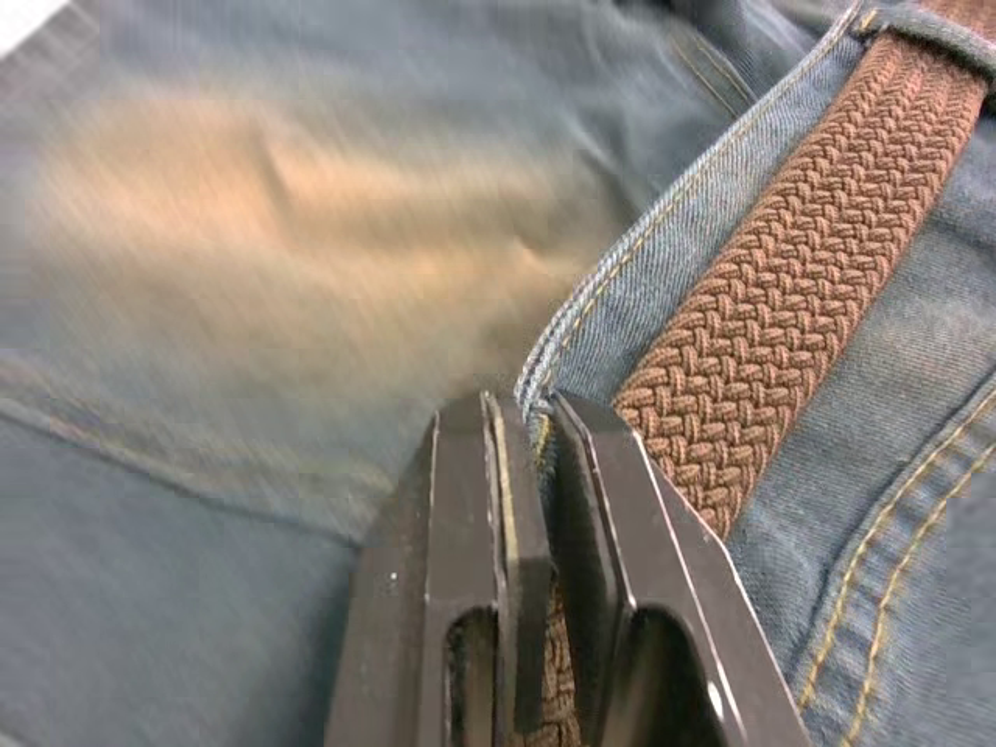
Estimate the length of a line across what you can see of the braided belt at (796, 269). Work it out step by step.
Real size ≈ 2.7 cm
Edge pixels: (736, 231), (863, 312)
Apparent size = √((863 - 736)² + (312 - 231)²) = 151 px
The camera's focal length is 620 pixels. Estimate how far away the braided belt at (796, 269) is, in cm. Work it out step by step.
Distance from the camera = focal length × real size / apparent size = 620 × 2.7 / 151 = 11.1 cm
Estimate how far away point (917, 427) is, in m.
0.11
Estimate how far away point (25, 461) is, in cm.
9.0
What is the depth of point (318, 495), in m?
0.09
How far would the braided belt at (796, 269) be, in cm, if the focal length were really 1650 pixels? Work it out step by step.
Distance from the camera = focal length × real size / apparent size = 1650 × 2.7 / 151 = 29.5 cm
